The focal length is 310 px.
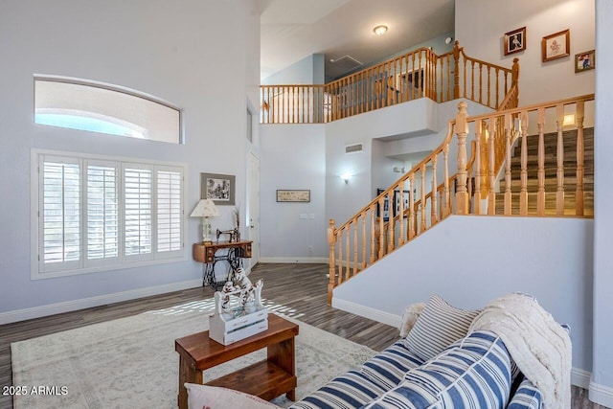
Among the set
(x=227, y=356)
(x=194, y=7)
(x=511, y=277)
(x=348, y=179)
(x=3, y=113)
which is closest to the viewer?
(x=227, y=356)

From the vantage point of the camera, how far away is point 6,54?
3402mm

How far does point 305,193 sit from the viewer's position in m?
7.17

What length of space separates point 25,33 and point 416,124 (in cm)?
562

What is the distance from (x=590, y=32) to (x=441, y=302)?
6.04 m

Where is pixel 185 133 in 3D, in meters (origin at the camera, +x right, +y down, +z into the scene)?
(-1.92, -1.12, 4.85)

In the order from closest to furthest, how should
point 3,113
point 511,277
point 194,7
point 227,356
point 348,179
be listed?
point 227,356
point 511,277
point 3,113
point 194,7
point 348,179

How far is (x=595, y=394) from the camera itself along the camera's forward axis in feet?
7.02

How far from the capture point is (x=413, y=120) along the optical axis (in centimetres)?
558

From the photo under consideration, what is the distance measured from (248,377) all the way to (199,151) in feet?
12.5

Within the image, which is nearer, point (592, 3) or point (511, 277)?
point (511, 277)

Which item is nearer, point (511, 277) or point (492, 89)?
point (511, 277)

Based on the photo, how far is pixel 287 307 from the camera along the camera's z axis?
4.06 m

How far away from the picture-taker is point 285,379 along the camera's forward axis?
209 cm

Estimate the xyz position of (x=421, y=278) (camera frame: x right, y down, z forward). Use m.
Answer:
(1.21, 0.77, 3.20)

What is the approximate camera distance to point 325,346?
9.68ft

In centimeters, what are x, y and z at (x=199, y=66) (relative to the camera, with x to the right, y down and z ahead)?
(-175, -226, 501)

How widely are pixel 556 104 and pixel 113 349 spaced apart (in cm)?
442

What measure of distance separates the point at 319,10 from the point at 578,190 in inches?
248

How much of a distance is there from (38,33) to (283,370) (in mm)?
4586

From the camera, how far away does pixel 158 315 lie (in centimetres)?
373

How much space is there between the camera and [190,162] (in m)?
4.89

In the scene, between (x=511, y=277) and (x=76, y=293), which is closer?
(x=511, y=277)
